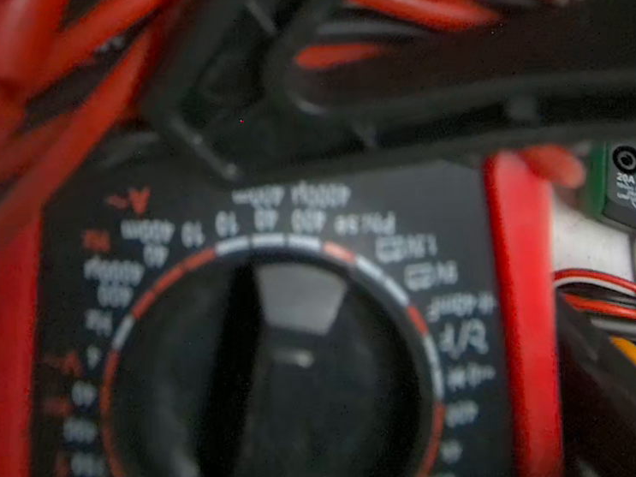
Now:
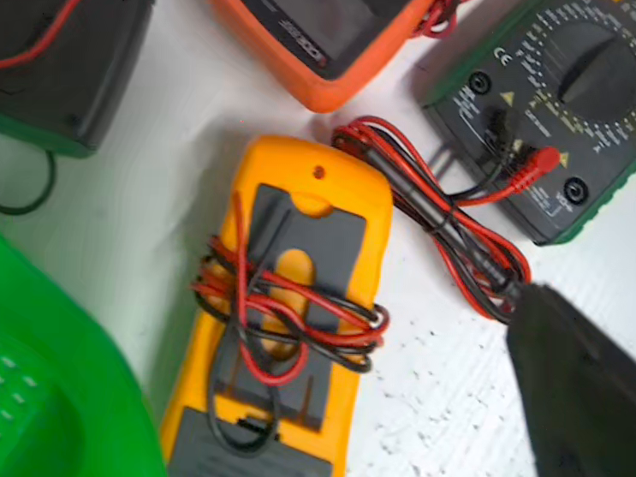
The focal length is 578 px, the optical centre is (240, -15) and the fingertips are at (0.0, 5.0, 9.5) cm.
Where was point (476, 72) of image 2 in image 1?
[615, 150]
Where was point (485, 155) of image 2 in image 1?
out of view
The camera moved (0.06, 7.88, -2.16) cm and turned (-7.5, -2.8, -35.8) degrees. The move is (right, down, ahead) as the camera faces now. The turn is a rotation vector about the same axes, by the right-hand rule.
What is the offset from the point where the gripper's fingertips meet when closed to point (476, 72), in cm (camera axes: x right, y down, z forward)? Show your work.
Same point in image 1: (615, 150)
Lens distortion: small
Without the rotation = (615, 150) rotated by (7.5, 2.8, 35.8) degrees = (491, 268)
Parallax in y = 268 - 72 = 196 px
Pixels from centre = 268 - (-15) = 283 px
Depth = (focal length * move down - pixels from centre * move ahead) / parallax = (578 * 7.88 - 283 * (-2.16)) / 196 = (4554.64 - (-611.28)) / 196 = 5165.92 / 196 = 26.4 cm
Right of the camera ≈ 10.8 cm
Down from the camera ≈ 3.7 cm
Offset = (right, down, depth) - fingertips = (10.8, 3.7, 26.4) - (0.0, 5.0, 9.5) = (10.8, -1.3, 16.9) cm
Between the fingers? no
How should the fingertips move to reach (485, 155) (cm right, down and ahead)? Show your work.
Same point in image 1: out of view, so can't triangulate
Depth by eye ≈ 25.1 cm
Right of the camera ≈ 10.7 cm
Down from the camera ≈ 6.9 cm
Offset = (right, down, depth) - fingertips = (10.7, 6.9, 25.1) - (0.0, 5.0, 9.5) = (10.7, 1.9, 15.6) cm
Between the fingers? no
